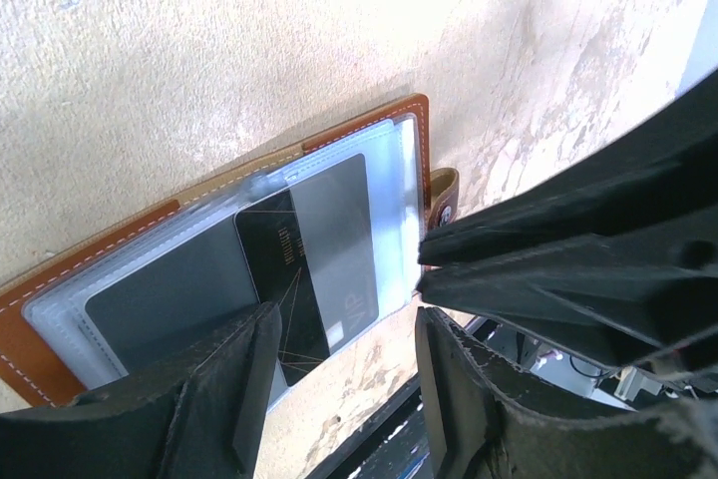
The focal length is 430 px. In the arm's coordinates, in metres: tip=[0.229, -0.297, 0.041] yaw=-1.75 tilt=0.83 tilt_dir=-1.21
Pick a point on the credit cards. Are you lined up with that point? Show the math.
Credit cards: at (328, 239)
Spot straight below the gripper: (303, 286)
Error right in the image: about 0.013 m
Error up in the image: about 0.016 m
Image right, in the arm's axes = (cos(yaw), sin(yaw)) = (cos(-1.75), sin(-1.75)) = (-0.178, -0.984)
Image up, in the arm's axes = (-sin(yaw), cos(yaw)) = (0.984, -0.178)
Move = error right * image right + error up * image up = 0.013 * (-0.178, -0.984) + 0.016 * (0.984, -0.178) = (0.013, -0.016) m
New position = tip + move = (0.229, -0.297) + (0.013, -0.016) = (0.242, -0.313) m
Distance to move = sqrt(0.013^2 + (-0.016)^2) = 0.021 m
Lined up (within 0.02 m)? 0.021 >= 0.02, so no
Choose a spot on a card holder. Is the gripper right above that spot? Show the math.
Card holder: at (9, 343)
Spot straight below the gripper: (303, 286)
Error right in the image: about -0.085 m
Error up in the image: about 0.017 m, after correcting for the viewing angle (in raw pixels, the point is below the landing spot)
Image right, in the arm's axes = (cos(yaw), sin(yaw)) = (cos(-1.75), sin(-1.75)) = (-0.178, -0.984)
Image up, in the arm's axes = (-sin(yaw), cos(yaw)) = (0.984, -0.178)
Move = error right * image right + error up * image up = -0.085 * (-0.178, -0.984) + 0.017 * (0.984, -0.178) = (0.032, 0.081) m
New position = tip + move = (0.229, -0.297) + (0.032, 0.081) = (0.261, -0.216) m
Distance to move = sqrt(0.032^2 + 0.081^2) = 0.087 m
Lined up (within 0.02 m)? 0.087 >= 0.02, so no
